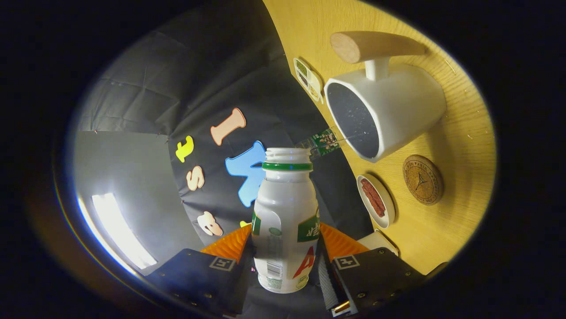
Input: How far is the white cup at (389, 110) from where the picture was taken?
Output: Estimated at 5.7 cm.
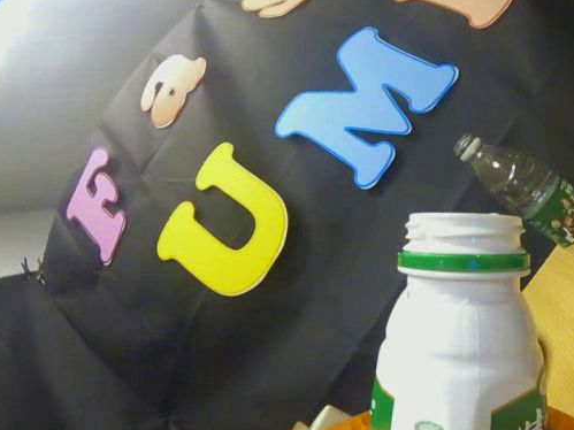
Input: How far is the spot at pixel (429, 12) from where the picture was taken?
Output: Estimated at 77.6 cm.
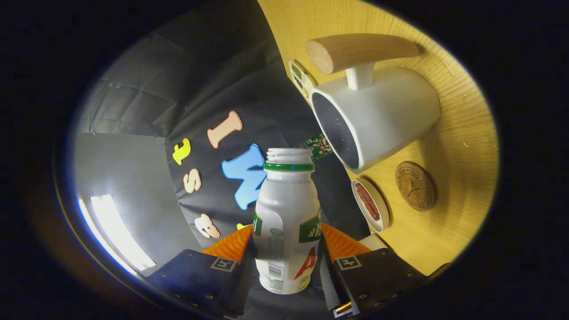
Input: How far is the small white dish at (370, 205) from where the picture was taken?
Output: Estimated at 32.8 cm.
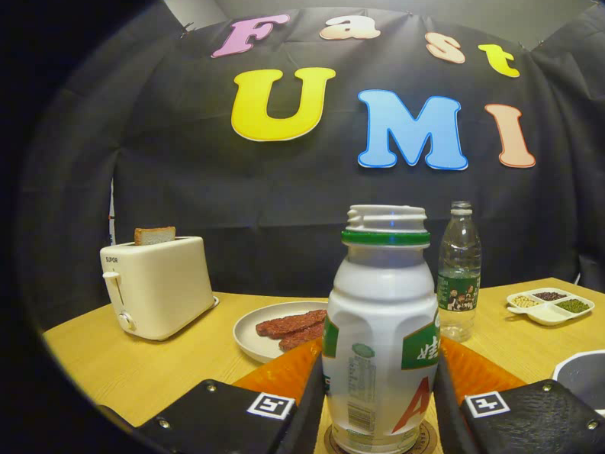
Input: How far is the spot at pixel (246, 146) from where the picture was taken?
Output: Estimated at 68.2 cm.
